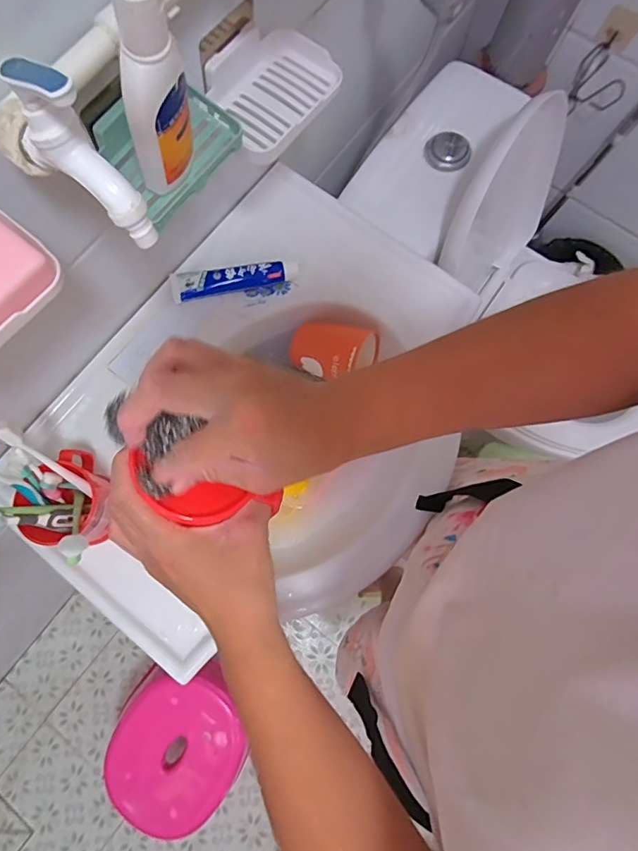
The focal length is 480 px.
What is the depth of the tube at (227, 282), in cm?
62.7
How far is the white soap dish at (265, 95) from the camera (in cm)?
46.7
